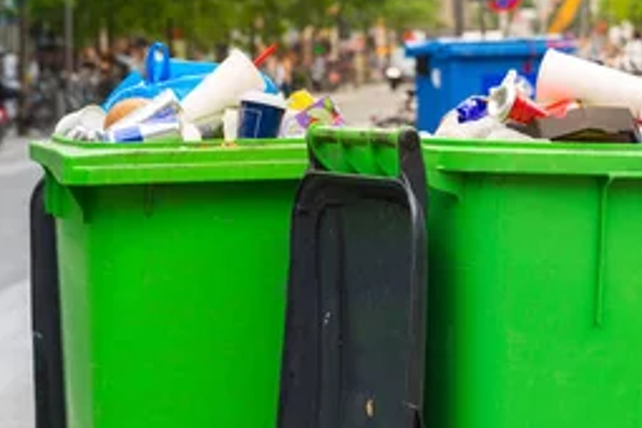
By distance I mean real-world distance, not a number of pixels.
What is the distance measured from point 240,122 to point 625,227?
3.67 ft

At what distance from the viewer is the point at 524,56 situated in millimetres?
17948

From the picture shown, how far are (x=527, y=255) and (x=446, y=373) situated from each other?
267 mm

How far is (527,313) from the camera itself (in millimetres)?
4211

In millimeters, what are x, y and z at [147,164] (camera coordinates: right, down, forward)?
(-320, -90, 4754)

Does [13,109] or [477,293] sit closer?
[477,293]

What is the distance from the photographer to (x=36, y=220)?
18.2ft

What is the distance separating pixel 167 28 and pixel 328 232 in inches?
2112

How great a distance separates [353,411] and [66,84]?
42.4 m

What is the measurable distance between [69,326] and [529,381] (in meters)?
1.24

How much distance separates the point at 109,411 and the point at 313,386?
0.47 metres

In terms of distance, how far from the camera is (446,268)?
4328mm

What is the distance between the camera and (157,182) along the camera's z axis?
188 inches

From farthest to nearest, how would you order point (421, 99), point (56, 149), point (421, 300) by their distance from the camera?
point (421, 99) > point (56, 149) > point (421, 300)

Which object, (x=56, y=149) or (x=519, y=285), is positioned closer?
(x=519, y=285)

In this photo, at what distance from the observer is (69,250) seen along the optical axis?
5.06m

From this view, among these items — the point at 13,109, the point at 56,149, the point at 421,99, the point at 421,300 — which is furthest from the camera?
the point at 13,109

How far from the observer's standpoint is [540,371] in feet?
13.8

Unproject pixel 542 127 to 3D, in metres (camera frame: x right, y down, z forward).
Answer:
(0.38, -0.15, 4.37)

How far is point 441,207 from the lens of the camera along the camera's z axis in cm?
431

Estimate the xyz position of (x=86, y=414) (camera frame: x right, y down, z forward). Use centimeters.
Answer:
(-45, 38, 496)

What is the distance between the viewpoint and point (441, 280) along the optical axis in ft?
14.3

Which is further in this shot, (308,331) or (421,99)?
(421,99)
